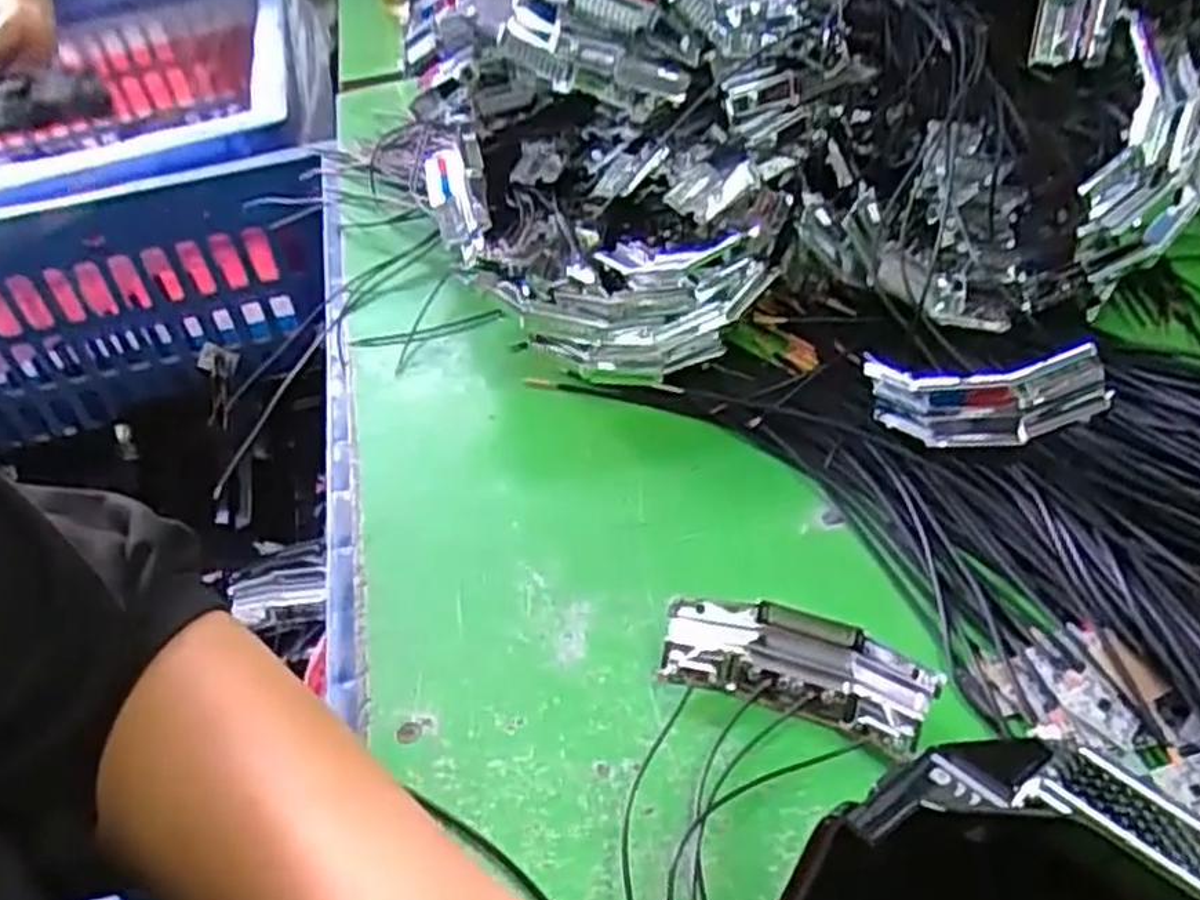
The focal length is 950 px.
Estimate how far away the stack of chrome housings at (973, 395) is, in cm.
40.2
